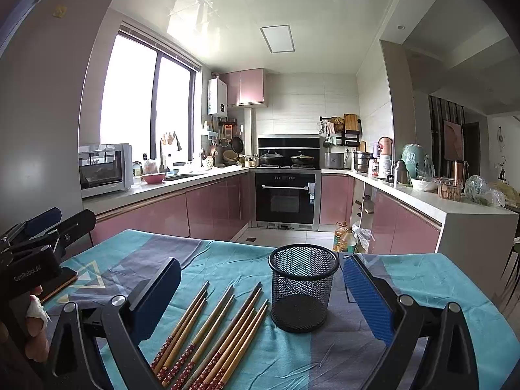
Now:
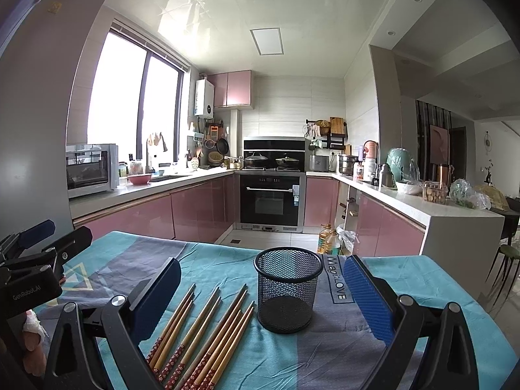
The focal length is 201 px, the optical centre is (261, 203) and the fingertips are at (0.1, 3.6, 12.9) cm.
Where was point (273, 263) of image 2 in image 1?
[288, 260]
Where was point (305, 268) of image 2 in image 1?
[320, 266]
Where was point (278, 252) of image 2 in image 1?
[294, 249]
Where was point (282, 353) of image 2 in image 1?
[295, 353]
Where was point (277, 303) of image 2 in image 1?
[291, 302]
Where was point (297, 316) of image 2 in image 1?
[311, 315]
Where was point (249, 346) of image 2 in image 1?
[261, 345]
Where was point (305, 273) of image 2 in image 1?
[321, 270]
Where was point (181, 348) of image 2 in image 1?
[192, 346]
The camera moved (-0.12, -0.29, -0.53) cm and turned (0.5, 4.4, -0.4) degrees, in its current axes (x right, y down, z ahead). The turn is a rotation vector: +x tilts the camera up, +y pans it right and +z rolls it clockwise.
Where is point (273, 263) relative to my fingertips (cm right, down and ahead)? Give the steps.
In image 1: (288, 260)
Lens distortion: small
Without the rotation = (288, 260) rotated by (-0.5, -4.4, 0.4) degrees = (272, 262)
Disparity in x = 272 - 273 = -1 px, too small to triangulate
Depth by eye ≈ 27.4 cm
Right of the camera ≈ 1.7 cm
Down from the camera ≈ 8.4 cm
Offset = (right, down, depth) - fingertips = (1.7, 8.4, 27.4) - (0.1, 3.6, 12.9) = (1.6, 4.8, 14.5) cm
Between the fingers? no
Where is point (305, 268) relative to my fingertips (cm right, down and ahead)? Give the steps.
In image 1: (320, 266)
Lens distortion: small
Without the rotation = (320, 266) rotated by (-0.5, -4.4, 0.4) degrees = (303, 267)
Disparity in x = 303 - 305 = -2 px, too small to triangulate
Depth by eye ≈ 26.6 cm
Right of the camera ≈ 6.2 cm
Down from the camera ≈ 9.1 cm
Offset = (right, down, depth) - fingertips = (6.2, 9.1, 26.6) - (0.1, 3.6, 12.9) = (6.1, 5.5, 13.7) cm
Between the fingers? no
